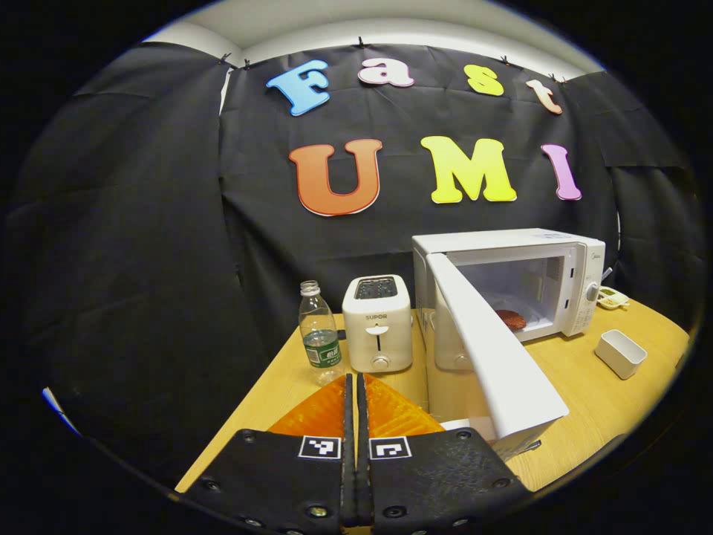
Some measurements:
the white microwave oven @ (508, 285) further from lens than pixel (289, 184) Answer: No.
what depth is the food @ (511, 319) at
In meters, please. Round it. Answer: 0.42
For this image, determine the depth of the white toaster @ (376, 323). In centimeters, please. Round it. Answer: 40
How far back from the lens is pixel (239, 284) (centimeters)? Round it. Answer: 78
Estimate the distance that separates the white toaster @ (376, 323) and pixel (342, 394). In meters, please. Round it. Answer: 0.29
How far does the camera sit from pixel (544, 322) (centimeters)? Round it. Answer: 41
